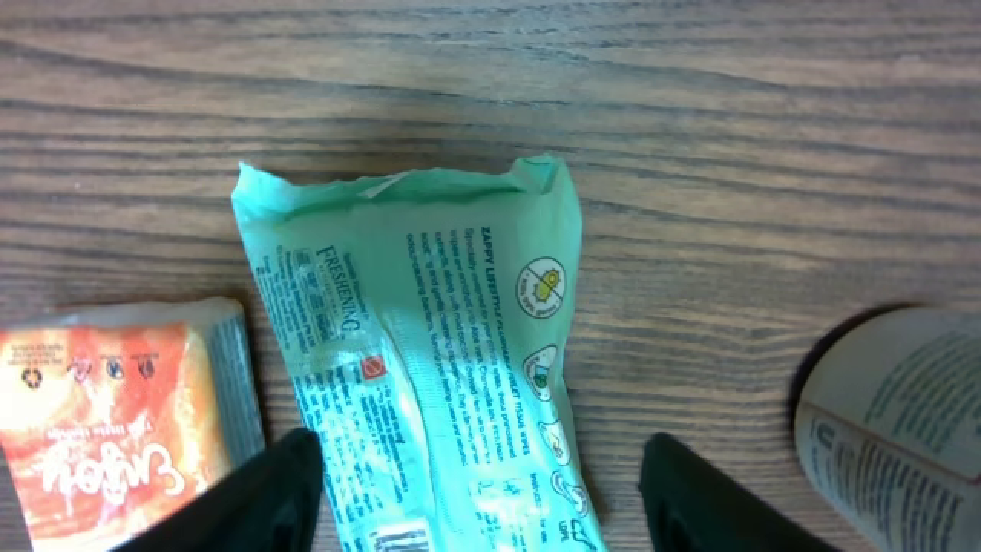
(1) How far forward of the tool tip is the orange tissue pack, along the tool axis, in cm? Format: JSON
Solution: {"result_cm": 1.5}
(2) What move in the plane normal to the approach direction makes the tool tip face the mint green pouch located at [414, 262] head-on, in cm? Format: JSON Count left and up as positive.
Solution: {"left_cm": 1.5, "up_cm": 3.0}
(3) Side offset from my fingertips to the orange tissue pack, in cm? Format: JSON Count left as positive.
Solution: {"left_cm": 8.1}
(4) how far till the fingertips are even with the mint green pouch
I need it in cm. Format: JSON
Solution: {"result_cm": 2.3}
